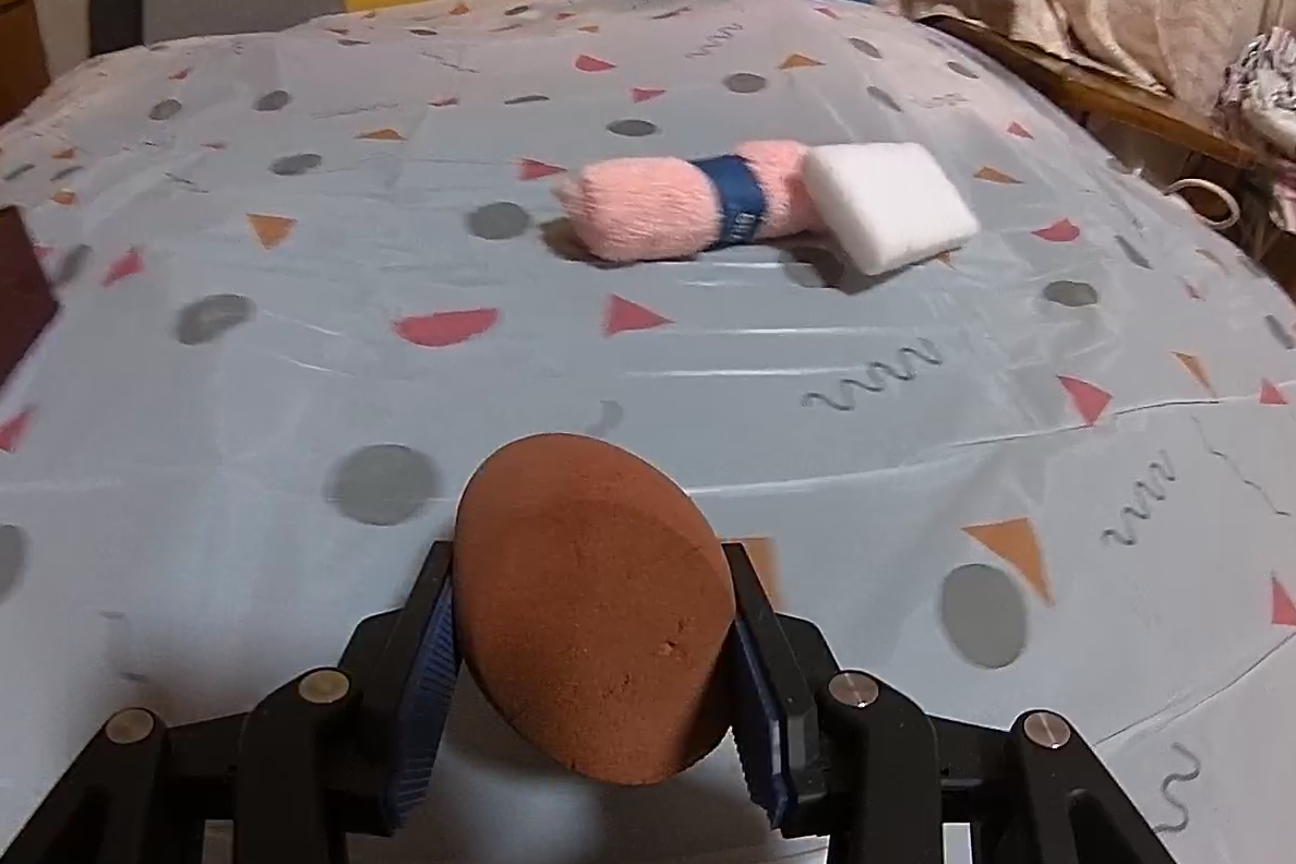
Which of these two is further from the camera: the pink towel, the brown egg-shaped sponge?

The pink towel, it's more distant.

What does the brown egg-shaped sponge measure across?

4.1 centimetres, roughly.

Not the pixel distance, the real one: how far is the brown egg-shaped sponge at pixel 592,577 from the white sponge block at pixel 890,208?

roughly 22.7 centimetres

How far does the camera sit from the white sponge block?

I'd estimate 25.3 centimetres.

